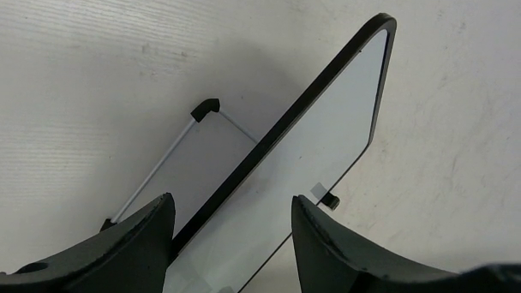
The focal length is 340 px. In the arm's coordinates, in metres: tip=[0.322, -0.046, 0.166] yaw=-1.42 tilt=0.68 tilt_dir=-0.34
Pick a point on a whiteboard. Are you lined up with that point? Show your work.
Whiteboard: at (324, 134)
Where the gripper would land if lowered straight down: (231, 199)
Offset right in the image ~ 0.060 m
Offset up in the image ~ 0.021 m
Image right, in the arm's axes = (cos(yaw), sin(yaw)) = (cos(-1.42), sin(-1.42)) = (0.150, -0.989)
Image up, in the arm's axes = (-sin(yaw), cos(yaw)) = (0.989, 0.150)
Move = offset right * image right + offset up * image up = 0.060 * (0.150, -0.989) + 0.021 * (0.989, 0.150) = (0.030, -0.056) m
New position = tip + move = (0.322, -0.046) + (0.030, -0.056) = (0.352, -0.102) m
Length of the move = sqrt(0.030**2 + (-0.056)**2) = 0.064 m
Lined up (within 0.02 m)? 0.064 >= 0.02, so no
